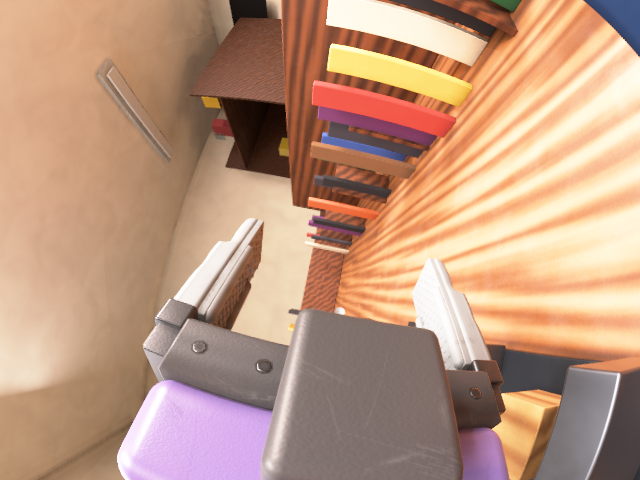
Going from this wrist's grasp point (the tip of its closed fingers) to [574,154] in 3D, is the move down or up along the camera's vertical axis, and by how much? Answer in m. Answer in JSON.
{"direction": "up", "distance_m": 0.102}

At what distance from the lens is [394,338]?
51 mm

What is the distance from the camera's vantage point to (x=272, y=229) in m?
3.673

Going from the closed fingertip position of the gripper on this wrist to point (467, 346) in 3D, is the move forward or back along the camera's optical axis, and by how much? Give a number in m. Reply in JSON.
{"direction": "back", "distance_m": 0.065}

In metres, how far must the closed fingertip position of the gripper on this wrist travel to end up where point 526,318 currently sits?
0.246

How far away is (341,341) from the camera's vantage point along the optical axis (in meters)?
0.049

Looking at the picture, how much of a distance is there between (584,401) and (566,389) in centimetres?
1.3

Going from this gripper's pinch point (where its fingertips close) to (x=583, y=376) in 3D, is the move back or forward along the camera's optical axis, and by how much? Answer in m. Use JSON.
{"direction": "back", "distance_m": 0.089}

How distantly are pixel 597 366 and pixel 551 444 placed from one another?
0.041 metres

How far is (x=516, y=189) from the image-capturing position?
299 millimetres

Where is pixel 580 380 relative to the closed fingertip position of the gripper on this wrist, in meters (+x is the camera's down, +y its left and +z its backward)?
(0.050, -0.100, 0.088)

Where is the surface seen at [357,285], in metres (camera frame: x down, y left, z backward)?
(0.222, -0.183, -1.325)

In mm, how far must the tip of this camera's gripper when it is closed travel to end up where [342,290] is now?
1693

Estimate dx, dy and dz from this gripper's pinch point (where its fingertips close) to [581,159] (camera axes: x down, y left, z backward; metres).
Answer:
(-0.094, -0.254, -0.025)

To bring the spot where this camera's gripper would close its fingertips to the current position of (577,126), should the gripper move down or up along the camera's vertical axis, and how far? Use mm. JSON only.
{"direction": "up", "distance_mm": 133}

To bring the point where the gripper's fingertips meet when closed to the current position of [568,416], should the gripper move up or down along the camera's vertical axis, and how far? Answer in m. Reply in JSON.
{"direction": "down", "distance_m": 0.066}

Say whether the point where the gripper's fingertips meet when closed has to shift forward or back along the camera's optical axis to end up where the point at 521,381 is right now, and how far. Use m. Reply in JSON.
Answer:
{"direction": "forward", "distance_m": 0.038}

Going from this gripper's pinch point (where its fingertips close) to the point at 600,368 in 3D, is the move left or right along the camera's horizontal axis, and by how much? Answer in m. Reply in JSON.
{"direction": "right", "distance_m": 0.106}

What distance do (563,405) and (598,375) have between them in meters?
0.023

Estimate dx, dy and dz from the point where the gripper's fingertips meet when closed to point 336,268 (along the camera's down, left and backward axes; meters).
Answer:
(0.205, -0.112, -1.919)
